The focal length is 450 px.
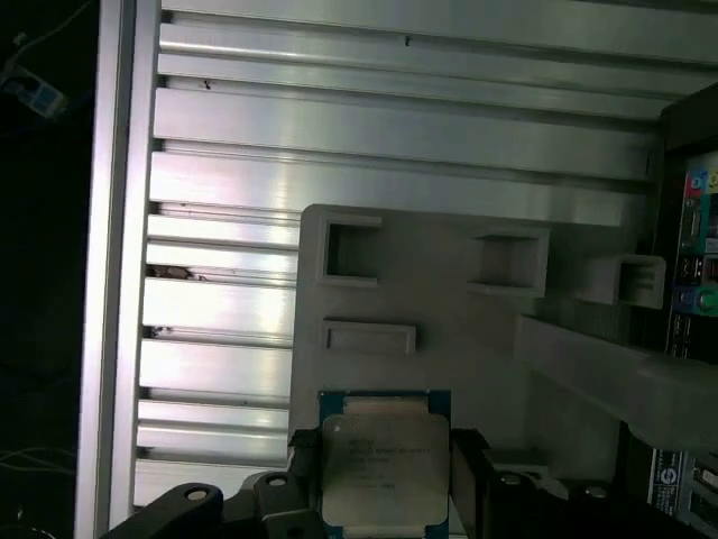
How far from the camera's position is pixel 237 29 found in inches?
10.81

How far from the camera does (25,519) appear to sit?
109.9 cm

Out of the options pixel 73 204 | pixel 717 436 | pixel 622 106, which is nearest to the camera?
pixel 717 436

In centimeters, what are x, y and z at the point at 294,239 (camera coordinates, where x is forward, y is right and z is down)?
(28.2, -4.1, -2.2)

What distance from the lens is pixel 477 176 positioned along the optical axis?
28.5 centimetres

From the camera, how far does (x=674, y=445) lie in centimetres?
14.7

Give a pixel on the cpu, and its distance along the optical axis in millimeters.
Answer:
(381, 466), 142 millimeters

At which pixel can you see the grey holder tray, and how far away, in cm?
(449, 303), 28.1 cm

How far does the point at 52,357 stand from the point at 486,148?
46.60 inches

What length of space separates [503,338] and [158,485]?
243mm

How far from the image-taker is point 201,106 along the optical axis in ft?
0.902

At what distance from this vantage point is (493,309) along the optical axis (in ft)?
0.926

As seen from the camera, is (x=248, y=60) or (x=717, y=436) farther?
(x=248, y=60)

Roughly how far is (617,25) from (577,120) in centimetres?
6.5

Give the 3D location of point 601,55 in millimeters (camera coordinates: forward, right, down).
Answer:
(282, 156, -141)

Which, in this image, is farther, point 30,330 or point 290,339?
point 30,330

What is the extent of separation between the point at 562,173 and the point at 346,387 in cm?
19.5

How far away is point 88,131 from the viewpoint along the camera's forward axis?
104.2 centimetres

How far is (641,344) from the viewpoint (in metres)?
0.283
